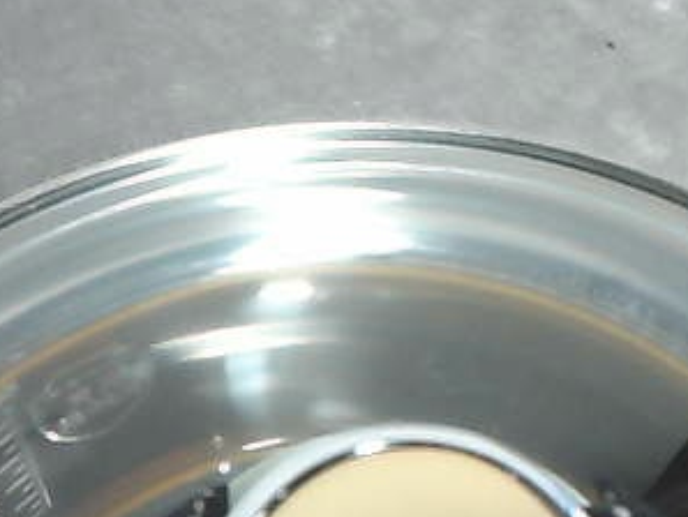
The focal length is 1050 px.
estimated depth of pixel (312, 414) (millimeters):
188
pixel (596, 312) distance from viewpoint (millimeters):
183
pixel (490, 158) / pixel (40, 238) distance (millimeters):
80
